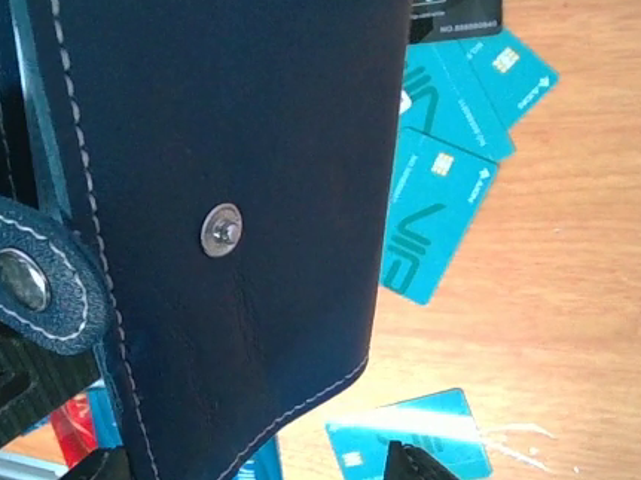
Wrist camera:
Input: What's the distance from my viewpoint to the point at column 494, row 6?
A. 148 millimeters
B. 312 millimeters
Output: B
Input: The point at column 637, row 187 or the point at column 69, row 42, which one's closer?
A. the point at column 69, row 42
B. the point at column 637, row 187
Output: A
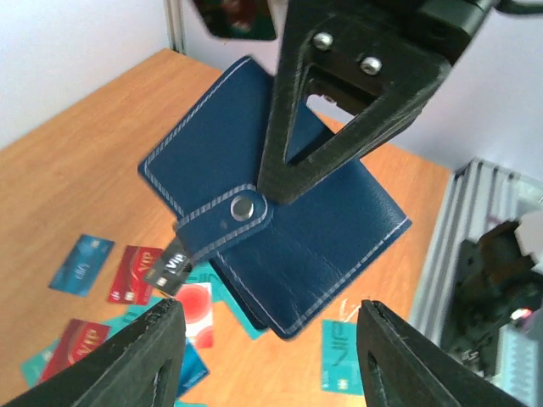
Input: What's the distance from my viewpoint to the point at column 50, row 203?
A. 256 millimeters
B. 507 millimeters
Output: B
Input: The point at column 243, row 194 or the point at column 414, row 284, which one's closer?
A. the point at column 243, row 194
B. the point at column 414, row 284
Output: A
